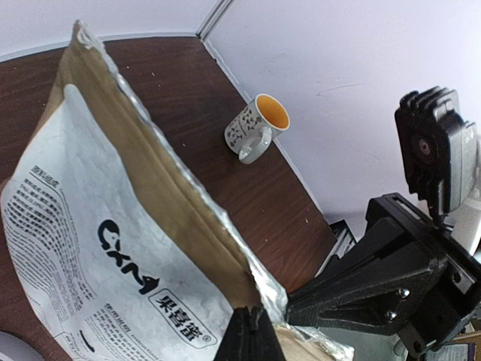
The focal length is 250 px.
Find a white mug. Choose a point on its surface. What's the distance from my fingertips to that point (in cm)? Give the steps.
Where the fingertips would meet: pixel (249, 319), depth: about 9.3 cm
White mug: pixel (249, 134), depth: about 48.3 cm
Ahead = object depth - fingertip depth = 48.3 - 9.3 = 39.0 cm
Right of the fingertips: about 0.4 cm
Down from the fingertips: about -15.5 cm
Straight-line distance = sqrt(ahead^2 + right^2 + down^2) = sqrt(39.0^2 + 0.4^2 + (-15.5)^2) = 42.0 cm
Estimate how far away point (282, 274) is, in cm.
48.8
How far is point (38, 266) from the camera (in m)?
0.14
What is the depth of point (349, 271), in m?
0.12
